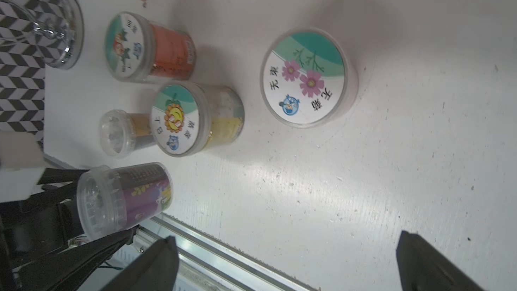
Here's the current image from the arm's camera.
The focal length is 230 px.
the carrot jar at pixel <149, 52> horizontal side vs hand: left
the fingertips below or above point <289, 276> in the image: above
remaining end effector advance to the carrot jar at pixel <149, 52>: 225 millimetres
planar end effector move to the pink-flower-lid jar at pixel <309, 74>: right 30 millimetres, up 25 millimetres
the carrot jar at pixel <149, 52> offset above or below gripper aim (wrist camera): up 20 millimetres
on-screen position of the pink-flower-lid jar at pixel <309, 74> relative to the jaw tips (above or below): above
